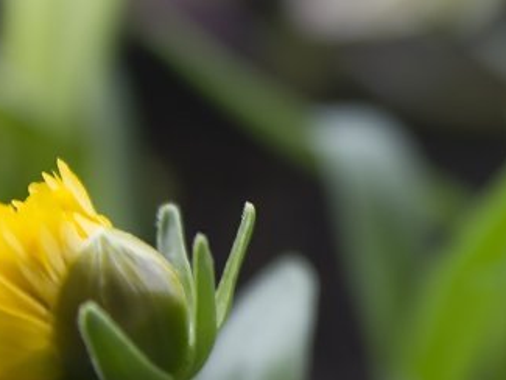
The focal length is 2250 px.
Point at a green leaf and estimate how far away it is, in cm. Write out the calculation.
Pixel: (377, 215)
Edges: (358, 109), (393, 365)
Apparent size = √((393 - 358)² + (365 - 109)²) = 258 px
Actual size ≈ 2.1 cm
Distance from the camera = focal length × actual size / apparent size = 2250 × 2.1 / 258 = 18.3 cm
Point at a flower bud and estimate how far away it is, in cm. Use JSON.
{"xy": [125, 302], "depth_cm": 10.8}
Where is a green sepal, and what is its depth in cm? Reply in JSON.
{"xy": [203, 306], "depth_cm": 11.2}
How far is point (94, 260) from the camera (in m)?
0.107
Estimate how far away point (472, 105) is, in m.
0.249
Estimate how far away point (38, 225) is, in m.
0.106
